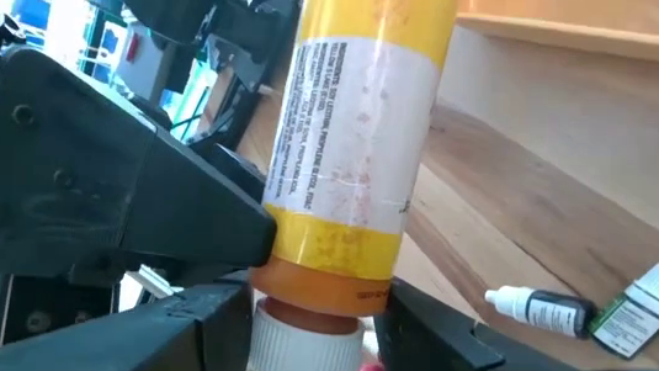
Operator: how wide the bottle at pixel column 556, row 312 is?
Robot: About 1.8 centimetres.
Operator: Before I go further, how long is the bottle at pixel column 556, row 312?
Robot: About 5.1 centimetres.
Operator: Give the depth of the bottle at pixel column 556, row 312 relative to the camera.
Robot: About 18.4 centimetres.
